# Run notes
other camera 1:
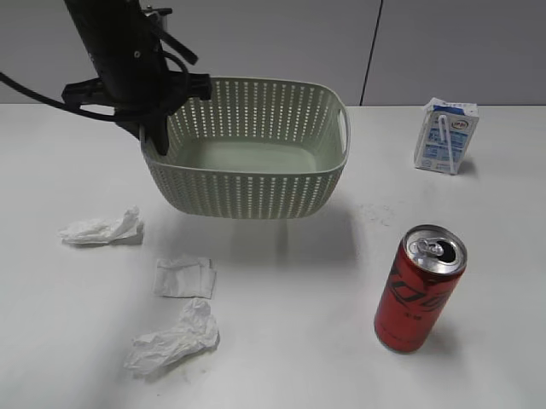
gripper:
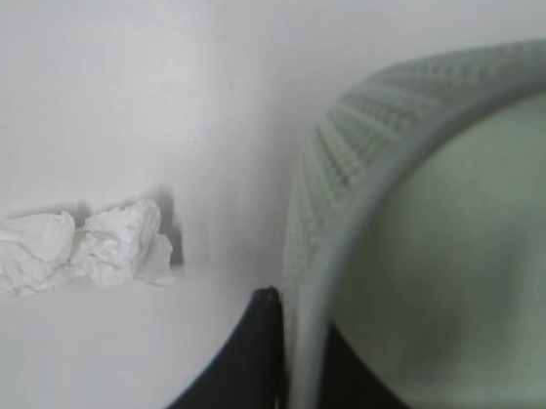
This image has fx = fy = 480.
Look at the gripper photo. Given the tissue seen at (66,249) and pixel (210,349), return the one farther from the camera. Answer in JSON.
{"answer": "pixel (210,349)"}
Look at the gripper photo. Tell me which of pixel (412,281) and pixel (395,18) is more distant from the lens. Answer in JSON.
{"answer": "pixel (395,18)"}
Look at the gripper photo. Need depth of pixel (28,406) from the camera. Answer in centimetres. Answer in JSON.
{"answer_cm": 25.7}
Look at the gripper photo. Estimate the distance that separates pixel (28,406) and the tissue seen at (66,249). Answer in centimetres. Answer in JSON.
{"answer_cm": 9.9}
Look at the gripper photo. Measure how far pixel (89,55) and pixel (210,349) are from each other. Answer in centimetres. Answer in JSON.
{"answer_cm": 15.6}
